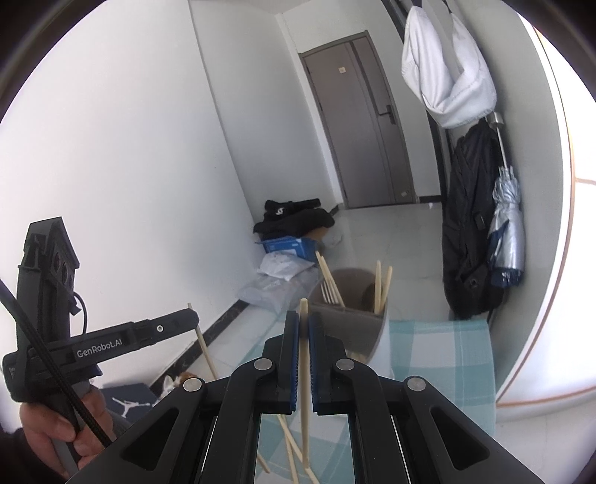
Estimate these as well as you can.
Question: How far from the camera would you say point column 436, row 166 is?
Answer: 1908 millimeters or so.

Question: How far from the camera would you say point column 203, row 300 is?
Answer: 1131 millimeters or so.

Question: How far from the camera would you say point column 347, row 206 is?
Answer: 2646 millimeters or so.

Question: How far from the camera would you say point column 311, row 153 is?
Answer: 2164 millimeters or so.

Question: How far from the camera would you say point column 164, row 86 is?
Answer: 810 millimeters or so.

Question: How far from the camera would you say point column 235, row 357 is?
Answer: 991 millimeters or so.

